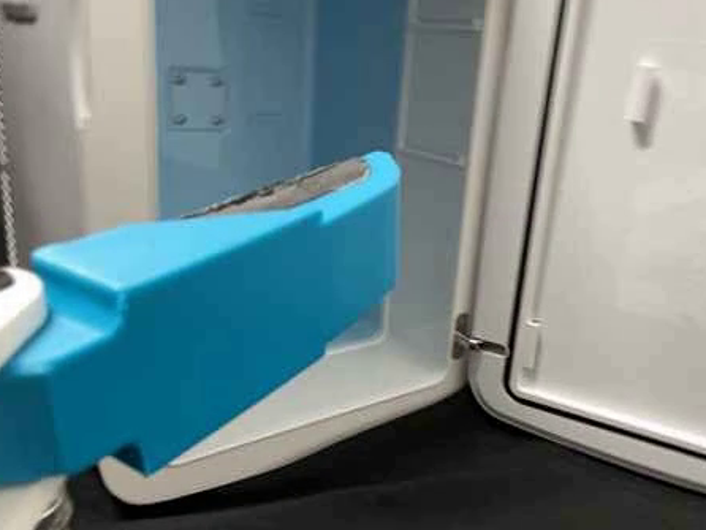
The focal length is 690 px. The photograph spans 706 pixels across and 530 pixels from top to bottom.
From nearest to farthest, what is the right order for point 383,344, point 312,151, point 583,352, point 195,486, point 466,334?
point 195,486
point 583,352
point 466,334
point 383,344
point 312,151

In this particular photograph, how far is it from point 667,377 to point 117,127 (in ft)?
1.15

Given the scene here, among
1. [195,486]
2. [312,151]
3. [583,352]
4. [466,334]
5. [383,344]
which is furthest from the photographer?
[312,151]

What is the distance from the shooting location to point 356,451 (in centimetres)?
46.6

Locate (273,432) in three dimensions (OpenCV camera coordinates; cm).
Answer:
(-4.9, 10.4, 43.6)

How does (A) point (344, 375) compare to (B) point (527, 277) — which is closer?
(B) point (527, 277)

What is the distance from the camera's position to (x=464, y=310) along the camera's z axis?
49.3 cm

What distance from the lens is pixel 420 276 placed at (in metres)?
0.52

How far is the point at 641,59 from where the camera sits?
15.47 inches

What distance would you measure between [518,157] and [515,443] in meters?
0.20

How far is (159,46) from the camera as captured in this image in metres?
0.52

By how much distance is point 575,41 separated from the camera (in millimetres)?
410

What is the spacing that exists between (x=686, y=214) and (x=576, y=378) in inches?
5.23

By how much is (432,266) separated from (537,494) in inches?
6.68

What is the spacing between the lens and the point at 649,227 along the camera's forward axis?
413mm

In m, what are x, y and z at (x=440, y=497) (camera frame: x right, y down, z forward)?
(0.055, 0.144, 0.427)

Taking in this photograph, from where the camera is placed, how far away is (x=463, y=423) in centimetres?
50.2

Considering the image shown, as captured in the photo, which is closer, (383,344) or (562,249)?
(562,249)

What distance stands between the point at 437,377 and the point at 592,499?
13.3cm

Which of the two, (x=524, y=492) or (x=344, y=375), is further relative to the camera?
(x=344, y=375)

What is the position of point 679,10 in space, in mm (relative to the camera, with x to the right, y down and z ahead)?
(184, -144, 377)

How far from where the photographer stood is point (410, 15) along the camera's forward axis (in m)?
0.48

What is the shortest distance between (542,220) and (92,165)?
10.69 inches
